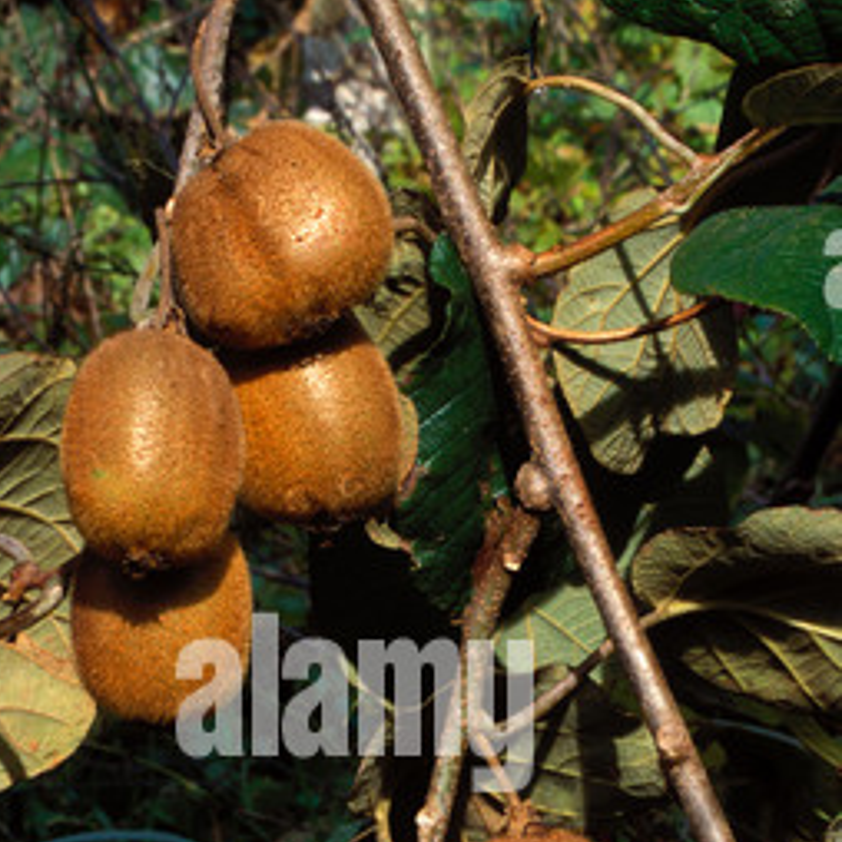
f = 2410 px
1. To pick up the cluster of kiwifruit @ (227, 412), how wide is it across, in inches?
3
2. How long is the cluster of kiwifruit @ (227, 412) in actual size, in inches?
6
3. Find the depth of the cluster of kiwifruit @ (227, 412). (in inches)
23
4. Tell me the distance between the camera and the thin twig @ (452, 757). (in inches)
26
